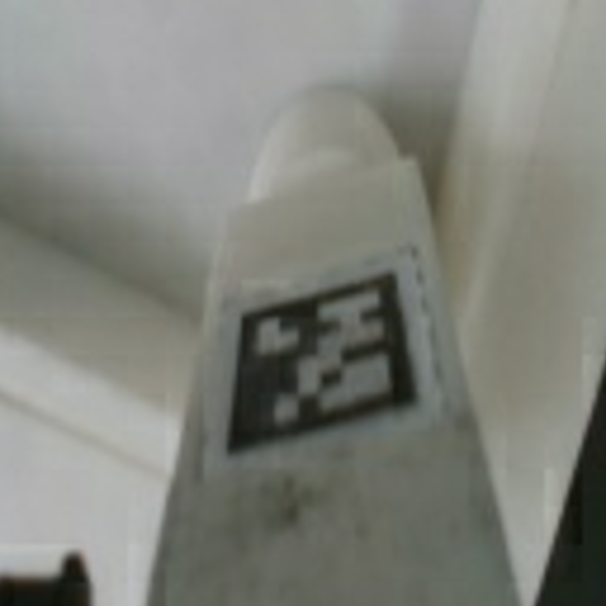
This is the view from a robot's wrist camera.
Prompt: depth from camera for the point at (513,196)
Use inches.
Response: 4.6 inches.

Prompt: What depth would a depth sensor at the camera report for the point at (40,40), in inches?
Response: 5.5 inches.

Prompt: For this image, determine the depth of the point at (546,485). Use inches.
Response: 5.1 inches.

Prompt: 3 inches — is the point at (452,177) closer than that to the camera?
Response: No.

